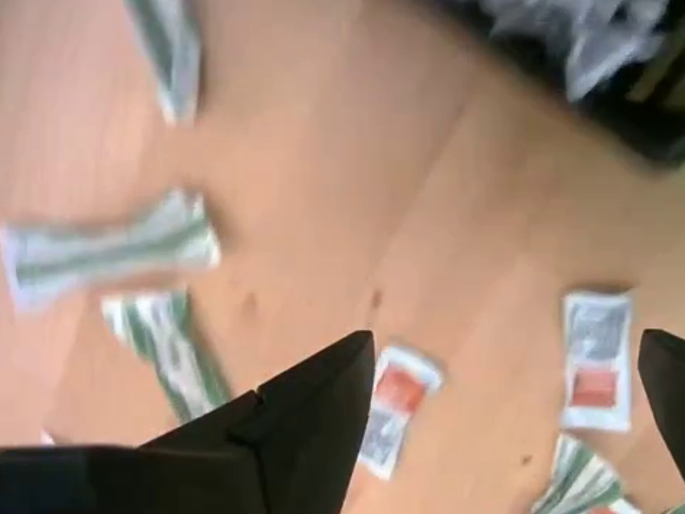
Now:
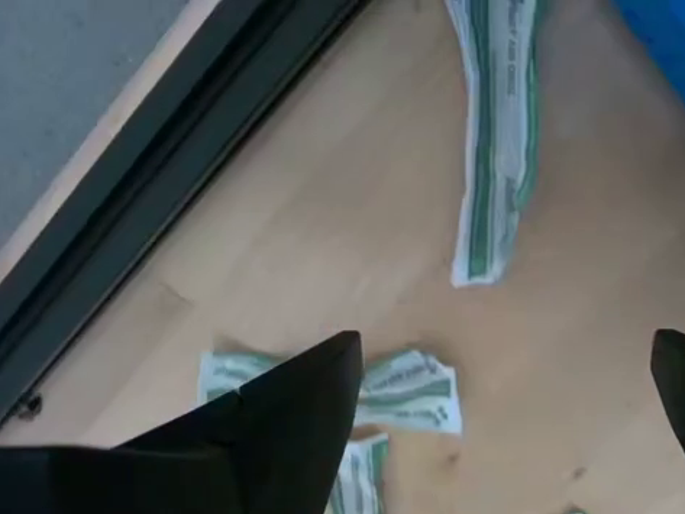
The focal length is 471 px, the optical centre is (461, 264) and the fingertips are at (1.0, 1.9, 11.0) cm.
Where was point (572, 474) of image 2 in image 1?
[370, 301]
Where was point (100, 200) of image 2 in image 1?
out of view
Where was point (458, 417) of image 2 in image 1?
[217, 249]
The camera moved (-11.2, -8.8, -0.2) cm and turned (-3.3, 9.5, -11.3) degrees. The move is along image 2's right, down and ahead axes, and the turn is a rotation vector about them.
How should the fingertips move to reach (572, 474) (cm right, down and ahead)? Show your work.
In image 1: (370, 301)
Lens distortion: small
Without the rotation = (370, 301) rotated by (3.3, -9.5, 11.3) degrees = (283, 248)
Disparity in x = 283 - 572 = -289 px
Pixels from centre = 283 - 461 = -178 px
Depth = (focal length × move right - pixels from centre × move ahead) / disparity = (471 × (-11.2) - (-178) × (-0.2)) / (-289) = (-5275.2 - 35.6) / (-289) = -5310.8 / (-289) = 18.4 cm
Right of the camera = (x - centre x) × depth / focal length = (572 - 461) × 18.4 / 471 = 4.3 cm
Down from the camera = (y - centre y) × depth / focal length = (474 - 264) × 18.4 / 471 = 8.2 cm
From the fingertips = (right, down, depth) - fingertips = (4.3, 8.2, 18.4) - (1.0, 1.9, 11.0) = (3.3, 6.3, 7.4) cm
Would closing now pinch that exact spot? no
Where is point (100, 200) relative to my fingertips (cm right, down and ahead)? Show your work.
In image 1: out of view, so can't triangulate
Depth by eye ≈ 11.8 cm
Right of the camera ≈ -9.2 cm
Down from the camera ≈ -1.6 cm
From the fingertips = (right, down, depth) - fingertips = (-9.2, -1.6, 11.8) - (1.0, 1.9, 11.0) = (-10.2, -3.5, 0.8) cm
Would closing now pinch that exact spot? no
